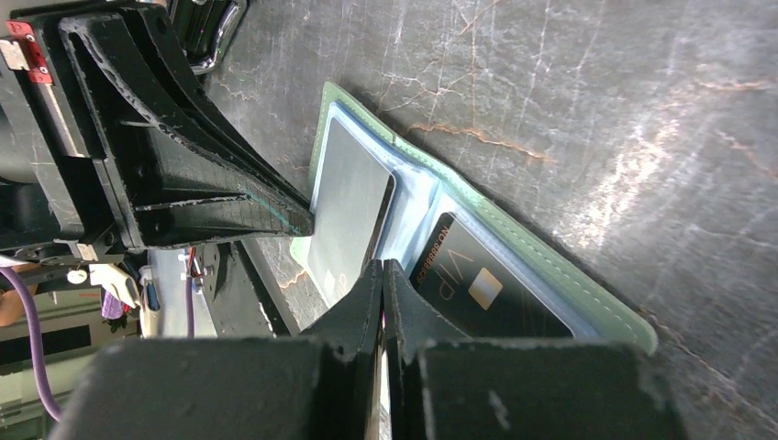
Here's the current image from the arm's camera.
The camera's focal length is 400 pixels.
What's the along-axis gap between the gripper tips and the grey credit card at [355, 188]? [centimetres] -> 3.6 cm forward.
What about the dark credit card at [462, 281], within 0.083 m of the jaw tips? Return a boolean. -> True
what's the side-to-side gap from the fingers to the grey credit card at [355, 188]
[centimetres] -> 1.2 cm left or so.
